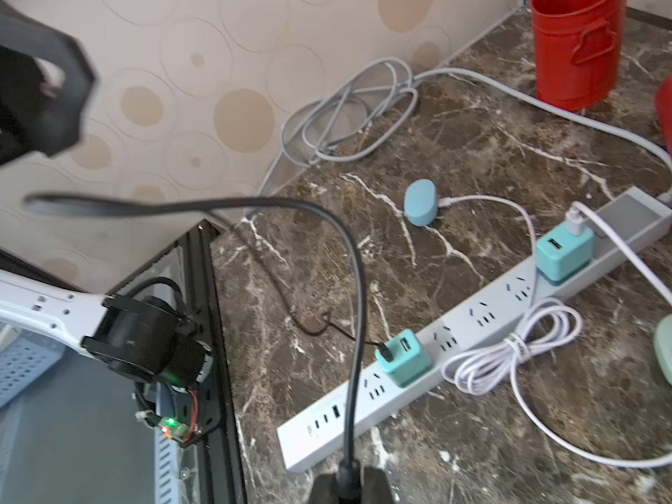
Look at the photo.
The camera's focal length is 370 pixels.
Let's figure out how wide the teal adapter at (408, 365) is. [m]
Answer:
0.038 metres
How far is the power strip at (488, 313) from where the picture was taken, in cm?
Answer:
35.6 centimetres
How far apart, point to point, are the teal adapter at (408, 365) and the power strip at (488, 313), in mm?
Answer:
96 millimetres
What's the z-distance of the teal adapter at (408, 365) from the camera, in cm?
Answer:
32.7 centimetres
